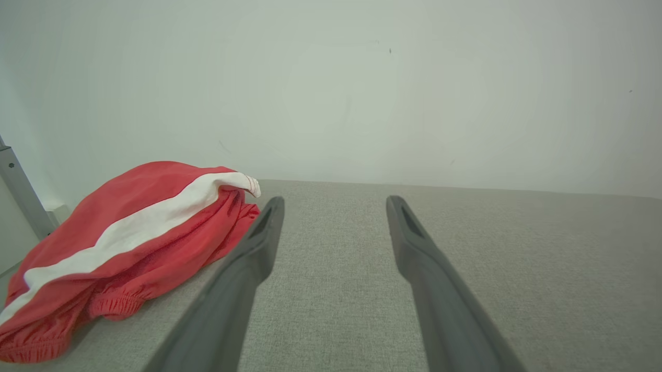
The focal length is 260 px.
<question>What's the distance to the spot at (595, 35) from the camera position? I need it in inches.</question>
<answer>20.0 in.</answer>
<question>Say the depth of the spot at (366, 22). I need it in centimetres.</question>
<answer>53.1 cm.</answer>
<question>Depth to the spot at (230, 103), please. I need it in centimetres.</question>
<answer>60.9 cm.</answer>
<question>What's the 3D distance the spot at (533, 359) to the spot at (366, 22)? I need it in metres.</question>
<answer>0.597 m.</answer>
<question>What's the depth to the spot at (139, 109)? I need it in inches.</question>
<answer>24.7 in.</answer>
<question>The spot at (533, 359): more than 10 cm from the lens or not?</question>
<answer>Yes.</answer>
